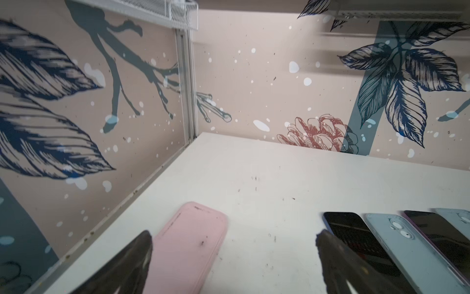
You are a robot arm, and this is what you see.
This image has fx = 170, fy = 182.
**Question:** Estimate the sideways and vertical offset of the light blue phone case at pixel (425, 267) from the gripper's line of sight. Measure in cm. Reply in plain English.
**Answer:** The horizontal and vertical correction to target the light blue phone case at pixel (425, 267) is 29.3 cm right and 18.5 cm down.

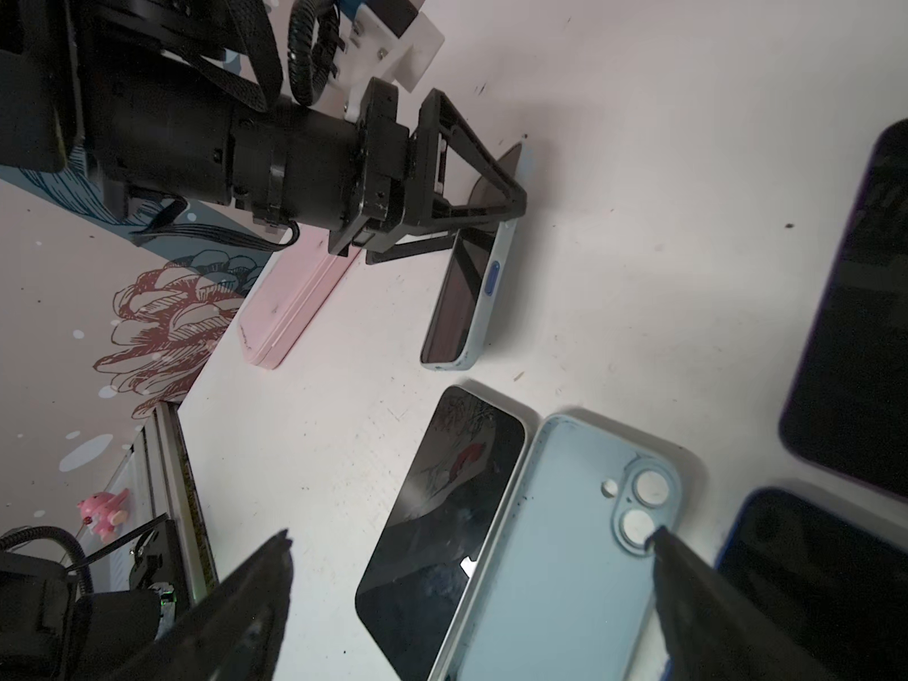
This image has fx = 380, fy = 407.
**Question:** Estimate the sideways and vertical offset of the black phone at pixel (904, 395) from the gripper's line of sight. Measure in cm. Reply in plain English.
**Answer:** The horizontal and vertical correction to target the black phone at pixel (904, 395) is 15.6 cm right and 0.8 cm up.

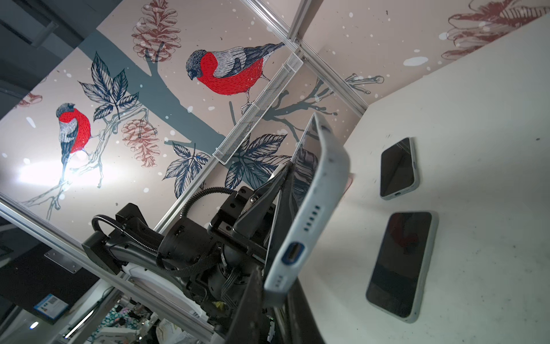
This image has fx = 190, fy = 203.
**Question:** Estimate the sideways and vertical offset of the phone at pixel (396, 285) from the gripper's line of sight. Measure in cm. Reply in plain English.
**Answer:** The horizontal and vertical correction to target the phone at pixel (396, 285) is 17.2 cm right and 17.0 cm down.

